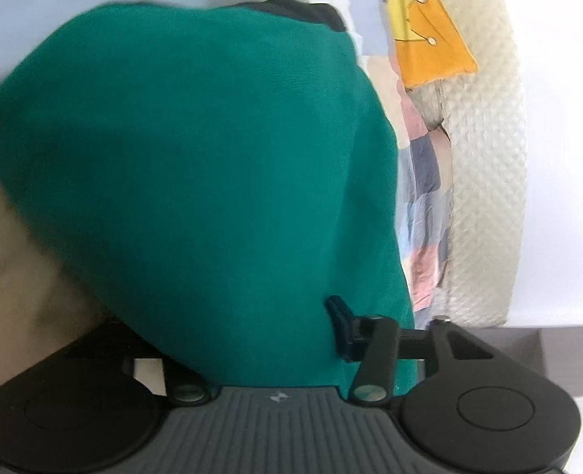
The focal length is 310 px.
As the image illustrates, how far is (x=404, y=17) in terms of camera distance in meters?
0.728

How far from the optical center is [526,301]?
1259 mm

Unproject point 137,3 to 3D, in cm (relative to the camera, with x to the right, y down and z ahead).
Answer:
(-7.7, -11.8, 10.8)

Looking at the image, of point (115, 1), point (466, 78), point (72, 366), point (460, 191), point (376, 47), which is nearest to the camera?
point (72, 366)

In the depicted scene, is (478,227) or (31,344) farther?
(478,227)

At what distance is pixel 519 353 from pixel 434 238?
116.1 centimetres

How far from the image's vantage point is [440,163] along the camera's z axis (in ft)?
3.185

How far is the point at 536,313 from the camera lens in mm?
1259

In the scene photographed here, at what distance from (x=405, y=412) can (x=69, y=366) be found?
0.268 feet

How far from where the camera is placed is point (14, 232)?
7.5 centimetres

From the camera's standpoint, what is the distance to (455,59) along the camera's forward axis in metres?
0.825

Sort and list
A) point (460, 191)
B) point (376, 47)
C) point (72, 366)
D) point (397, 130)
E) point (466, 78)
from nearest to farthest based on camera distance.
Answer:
point (72, 366) → point (376, 47) → point (397, 130) → point (466, 78) → point (460, 191)

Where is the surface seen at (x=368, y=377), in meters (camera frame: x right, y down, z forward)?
(0.019, 0.035, 0.069)

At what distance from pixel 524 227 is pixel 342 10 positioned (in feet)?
4.127

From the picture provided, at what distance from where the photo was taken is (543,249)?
111.5 centimetres

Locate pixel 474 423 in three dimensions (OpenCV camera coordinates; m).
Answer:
(0.038, 0.038, 0.047)

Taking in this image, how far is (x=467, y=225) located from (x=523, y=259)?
0.402m

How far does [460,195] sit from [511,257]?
401 mm

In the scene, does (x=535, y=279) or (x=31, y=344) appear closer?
(x=31, y=344)

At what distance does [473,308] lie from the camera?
133.5 cm

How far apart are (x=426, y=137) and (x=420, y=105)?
11.68 inches

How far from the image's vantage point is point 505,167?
101.3 cm

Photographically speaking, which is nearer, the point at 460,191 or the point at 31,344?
the point at 31,344
